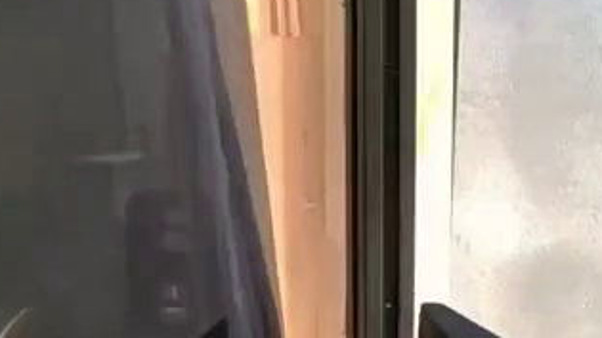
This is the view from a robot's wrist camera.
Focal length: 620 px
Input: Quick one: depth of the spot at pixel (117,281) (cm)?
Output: 22.2
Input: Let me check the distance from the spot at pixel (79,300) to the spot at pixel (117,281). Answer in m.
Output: 0.015
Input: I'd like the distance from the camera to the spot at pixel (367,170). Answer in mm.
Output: 223
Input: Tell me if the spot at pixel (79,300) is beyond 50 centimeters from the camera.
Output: No.
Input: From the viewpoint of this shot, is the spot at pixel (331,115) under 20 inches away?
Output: Yes.
